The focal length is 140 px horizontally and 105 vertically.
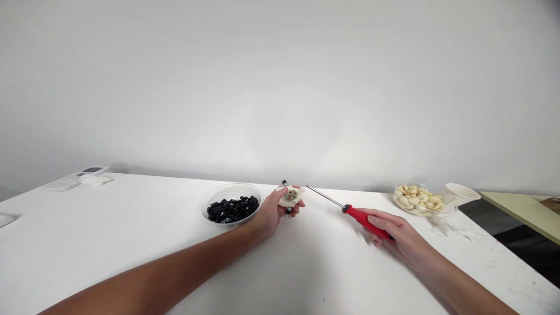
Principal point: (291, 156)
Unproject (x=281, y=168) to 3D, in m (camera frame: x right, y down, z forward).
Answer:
(-0.034, 0.058, 0.486)

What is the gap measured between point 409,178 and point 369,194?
0.23 meters

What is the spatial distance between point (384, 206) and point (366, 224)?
0.19 meters

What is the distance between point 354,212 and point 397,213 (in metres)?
0.21

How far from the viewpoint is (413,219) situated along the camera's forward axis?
1.225 feet

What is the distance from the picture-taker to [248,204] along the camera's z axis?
338 millimetres

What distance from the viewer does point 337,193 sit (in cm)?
44.5

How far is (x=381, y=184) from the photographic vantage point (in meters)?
0.54

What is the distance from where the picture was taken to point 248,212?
1.088 ft

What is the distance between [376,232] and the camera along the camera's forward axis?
262 mm

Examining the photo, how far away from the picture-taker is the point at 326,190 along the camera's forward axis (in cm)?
45.3

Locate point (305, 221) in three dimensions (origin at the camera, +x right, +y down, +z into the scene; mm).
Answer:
(36, 216, 342)

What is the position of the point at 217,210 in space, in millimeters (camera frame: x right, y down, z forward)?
(-170, 167, 316)

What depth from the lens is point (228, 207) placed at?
32.8 cm

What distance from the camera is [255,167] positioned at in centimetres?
49.2
